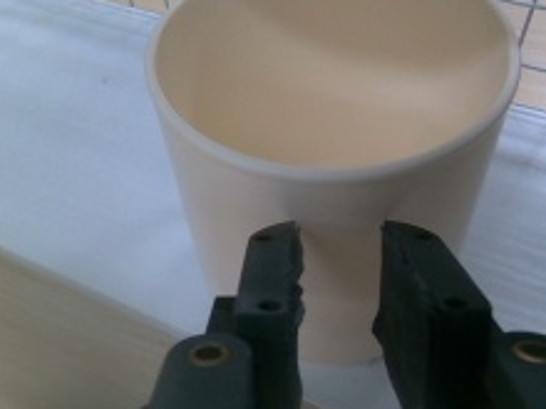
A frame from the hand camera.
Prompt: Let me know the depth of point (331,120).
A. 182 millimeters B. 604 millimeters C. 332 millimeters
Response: A

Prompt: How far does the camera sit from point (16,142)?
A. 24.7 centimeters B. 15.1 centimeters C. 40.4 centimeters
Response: A

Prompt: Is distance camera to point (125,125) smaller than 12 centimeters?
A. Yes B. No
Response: B

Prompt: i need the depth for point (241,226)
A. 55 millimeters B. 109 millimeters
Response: B

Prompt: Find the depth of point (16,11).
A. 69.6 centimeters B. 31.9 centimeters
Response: B

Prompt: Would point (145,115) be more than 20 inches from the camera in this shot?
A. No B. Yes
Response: A

